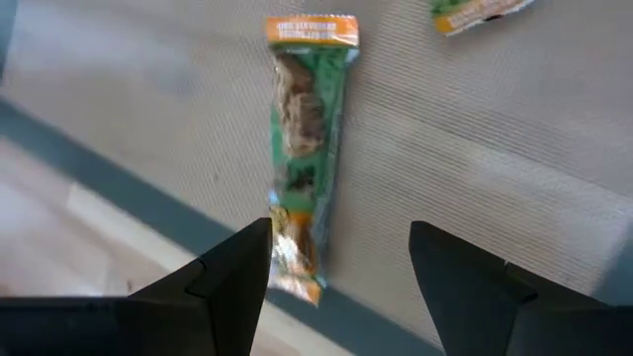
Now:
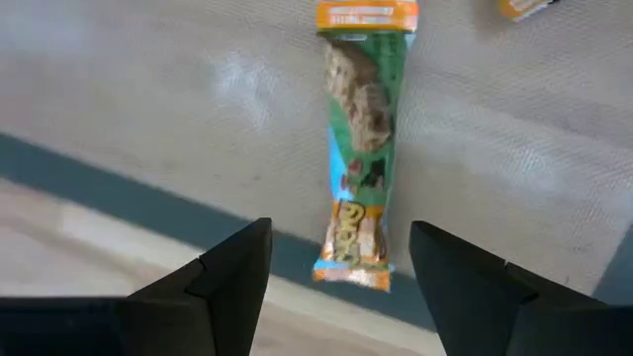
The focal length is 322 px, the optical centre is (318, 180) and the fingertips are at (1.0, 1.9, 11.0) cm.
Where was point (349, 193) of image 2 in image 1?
[277, 197]
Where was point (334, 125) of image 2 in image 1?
[272, 130]
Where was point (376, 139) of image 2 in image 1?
[305, 146]
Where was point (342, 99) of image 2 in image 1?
[279, 106]
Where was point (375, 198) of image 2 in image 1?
[301, 205]
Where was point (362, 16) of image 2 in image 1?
[308, 31]
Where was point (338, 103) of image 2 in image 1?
[277, 110]
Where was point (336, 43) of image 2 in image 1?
[281, 54]
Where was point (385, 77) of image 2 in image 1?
[321, 88]
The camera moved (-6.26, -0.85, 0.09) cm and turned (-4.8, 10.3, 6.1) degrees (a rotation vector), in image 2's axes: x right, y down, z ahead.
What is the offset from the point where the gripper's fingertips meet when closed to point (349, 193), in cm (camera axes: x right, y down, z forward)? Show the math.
Match in image 1: (277, 197)
Lens distortion: small
Corrected for the turn = (277, 197) rotated by (4.8, -10.3, -6.1) degrees = (217, 178)
Disparity in x = 217 - 349 = -132 px
Pixels from centre = 217 - 318 = -101 px
Depth = (focal length * move right - pixels from centre * move ahead) / disparity = (322 * (-6.26) - (-101) * 0.09) / (-132) = (-2015.72 - (-9.09)) / (-132) = -2006.63 / (-132) = 15.2 cm
Right of the camera = (x - centre x) * depth / focal length = (349 - 318) * 15.2 / 322 = 1.5 cm
Down from the camera = (y - centre y) * depth / focal length = (193 - 180) * 15.2 / 322 = 0.6 cm
From the fingertips = (right, down, depth) - fingertips = (1.5, 0.6, 15.2) - (1.0, 1.9, 11.0) = (0.5, -1.3, 4.2) cm
Between the fingers? no
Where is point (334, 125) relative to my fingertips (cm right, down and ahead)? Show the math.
Match in image 1: (272, 130)
Lens distortion: small
Corrected for the turn = (272, 130) rotated by (4.8, -10.3, -6.1) degrees = (202, 108)
Disparity in x = 202 - 334 = -132 px
Pixels from centre = 202 - 318 = -116 px
Depth = (focal length * move right - pixels from centre * move ahead) / disparity = (322 * (-6.26) - (-116) * 0.09) / (-132) = (-2015.72 - (-10.44)) / (-132) = -2005.28 / (-132) = 15.2 cm
Right of the camera = (x - centre x) * depth / focal length = (334 - 318) * 15.2 / 322 = 0.8 cm
Down from the camera = (y - centre y) * depth / focal length = (125 - 180) * 15.2 / 322 = -2.6 cm
From the fingertips = (right, down, depth) - fingertips = (0.8, -2.6, 15.2) - (1.0, 1.9, 11.0) = (-0.2, -4.5, 4.2) cm
Between the fingers? no
